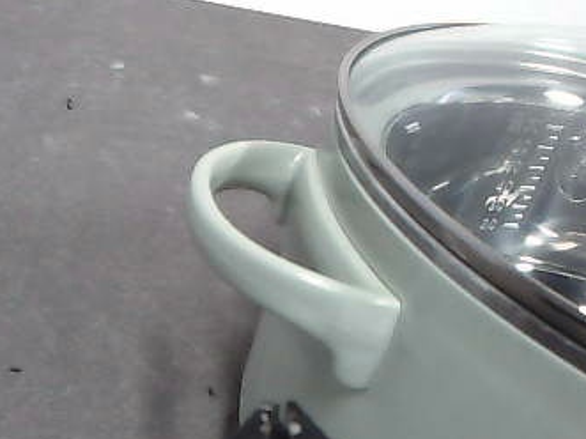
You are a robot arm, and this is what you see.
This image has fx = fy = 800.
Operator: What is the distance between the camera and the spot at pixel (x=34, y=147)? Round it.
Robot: About 45 cm from the camera.
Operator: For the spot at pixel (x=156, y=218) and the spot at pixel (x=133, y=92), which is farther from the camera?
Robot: The spot at pixel (x=133, y=92) is the more distant one.
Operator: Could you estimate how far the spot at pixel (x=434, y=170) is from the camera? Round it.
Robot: I'd estimate 28 cm.
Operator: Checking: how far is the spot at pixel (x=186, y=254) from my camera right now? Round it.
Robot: Around 40 cm.
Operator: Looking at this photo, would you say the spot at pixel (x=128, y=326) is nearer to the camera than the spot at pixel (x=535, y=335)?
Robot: No
